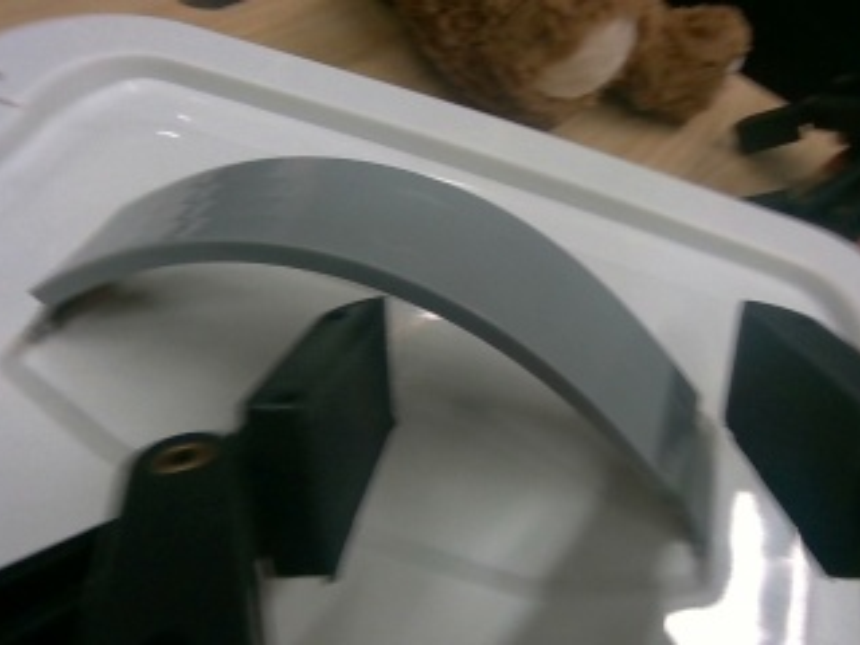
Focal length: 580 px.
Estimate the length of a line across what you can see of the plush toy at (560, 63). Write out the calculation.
Real size ≈ 18.0 cm
Edges: (434, 63), (735, 63)
Size in the image = 735 − 434 = 301 px
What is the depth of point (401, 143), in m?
0.152
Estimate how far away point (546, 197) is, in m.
0.153
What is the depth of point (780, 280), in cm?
15.2
